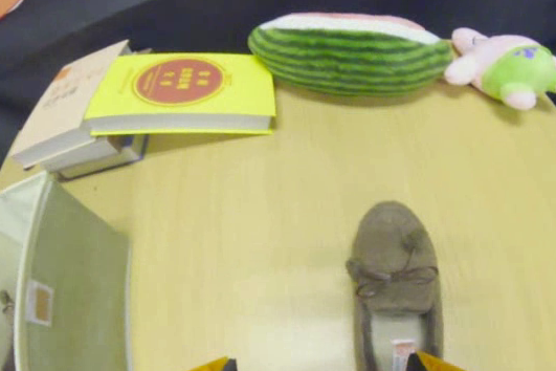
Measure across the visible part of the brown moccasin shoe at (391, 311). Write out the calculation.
Physical span ~ 7.2 cm
Opposite edges: (354, 315), (441, 307)
Span in pixels = sqrt((441 - 354)**2 + (315 - 307)**2) = 87 px
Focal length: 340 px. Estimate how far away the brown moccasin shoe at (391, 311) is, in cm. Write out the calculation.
Distance = focal length * physical span / span in pixels = 340 * 7.2 / 87 = 28.1 cm
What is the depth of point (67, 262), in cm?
27.9
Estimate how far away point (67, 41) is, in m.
0.470
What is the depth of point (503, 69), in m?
0.395
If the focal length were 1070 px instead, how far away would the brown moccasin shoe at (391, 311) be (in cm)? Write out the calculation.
Distance = focal length * physical span / span in pixels = 1070 * 7.2 / 87 = 88.6 cm
